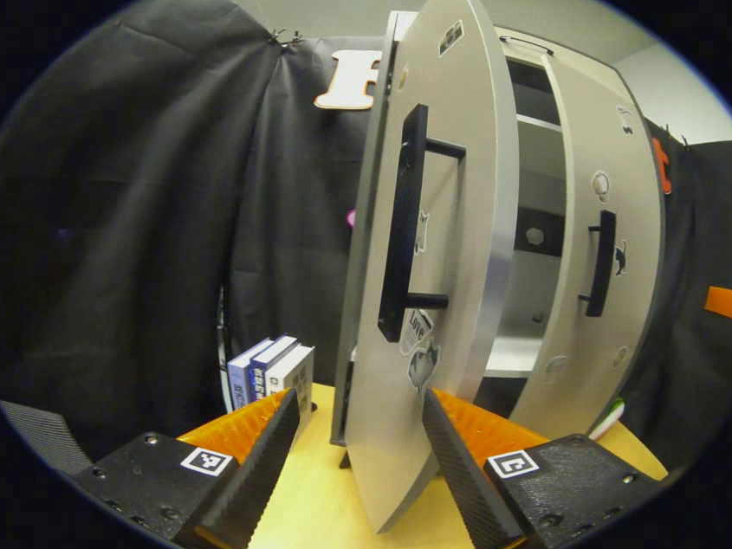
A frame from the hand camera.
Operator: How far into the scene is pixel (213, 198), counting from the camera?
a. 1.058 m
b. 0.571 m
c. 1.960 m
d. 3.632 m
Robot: b
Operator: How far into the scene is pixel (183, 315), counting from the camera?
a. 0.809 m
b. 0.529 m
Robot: b
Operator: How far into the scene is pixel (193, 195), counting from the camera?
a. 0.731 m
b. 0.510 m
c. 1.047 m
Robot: b
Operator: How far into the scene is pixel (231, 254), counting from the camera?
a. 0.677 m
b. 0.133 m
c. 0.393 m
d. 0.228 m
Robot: a
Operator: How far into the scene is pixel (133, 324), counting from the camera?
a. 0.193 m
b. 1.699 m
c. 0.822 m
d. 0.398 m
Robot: d
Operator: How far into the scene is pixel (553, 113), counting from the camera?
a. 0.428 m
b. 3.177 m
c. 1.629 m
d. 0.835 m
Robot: a
